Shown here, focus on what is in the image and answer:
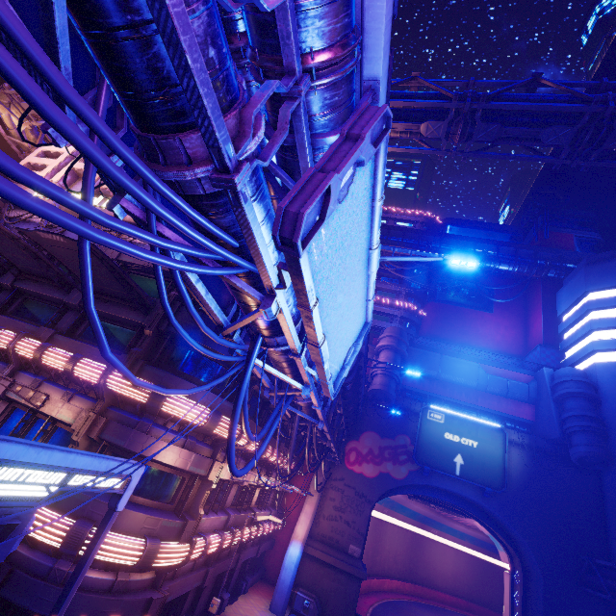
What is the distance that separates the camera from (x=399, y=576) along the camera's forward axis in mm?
44906

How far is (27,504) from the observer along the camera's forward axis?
5.04m

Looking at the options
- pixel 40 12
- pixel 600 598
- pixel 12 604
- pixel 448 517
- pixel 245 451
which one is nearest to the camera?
pixel 40 12

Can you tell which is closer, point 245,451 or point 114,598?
point 114,598

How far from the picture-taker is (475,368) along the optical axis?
1339 inches

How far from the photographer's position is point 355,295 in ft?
26.1

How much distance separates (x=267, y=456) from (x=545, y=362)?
3554 centimetres

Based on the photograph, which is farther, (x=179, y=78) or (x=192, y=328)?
(x=192, y=328)

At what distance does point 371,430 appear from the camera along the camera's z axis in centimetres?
3064

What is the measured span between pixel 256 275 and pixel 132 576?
1267cm

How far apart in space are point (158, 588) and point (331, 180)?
15.7 metres

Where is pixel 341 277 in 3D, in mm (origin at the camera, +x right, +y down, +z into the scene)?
(682, -623, 6324)

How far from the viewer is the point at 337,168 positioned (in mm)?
4090

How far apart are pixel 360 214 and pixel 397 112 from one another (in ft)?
41.1

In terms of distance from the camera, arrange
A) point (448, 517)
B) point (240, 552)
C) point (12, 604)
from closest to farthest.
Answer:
point (12, 604) → point (240, 552) → point (448, 517)

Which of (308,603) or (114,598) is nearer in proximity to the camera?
(114,598)

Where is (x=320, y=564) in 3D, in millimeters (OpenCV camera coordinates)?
(989, 21081, 25312)

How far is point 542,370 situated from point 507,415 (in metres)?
5.94

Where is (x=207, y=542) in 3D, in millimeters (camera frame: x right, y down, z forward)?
(-4421, 10302, 13539)

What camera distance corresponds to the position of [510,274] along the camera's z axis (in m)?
45.3

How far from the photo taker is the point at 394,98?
46.9ft

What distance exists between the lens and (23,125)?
78.1ft

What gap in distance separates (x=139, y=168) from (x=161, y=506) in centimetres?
1335
